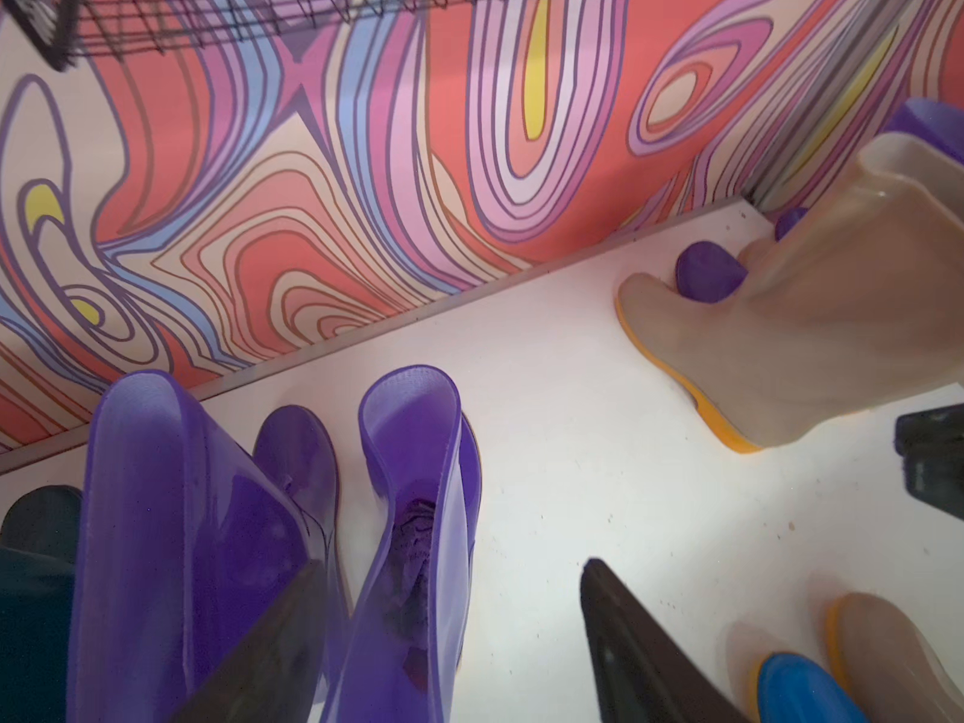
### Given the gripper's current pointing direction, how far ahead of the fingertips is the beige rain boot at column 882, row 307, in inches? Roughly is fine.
8 inches

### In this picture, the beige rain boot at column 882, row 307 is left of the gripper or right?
Right

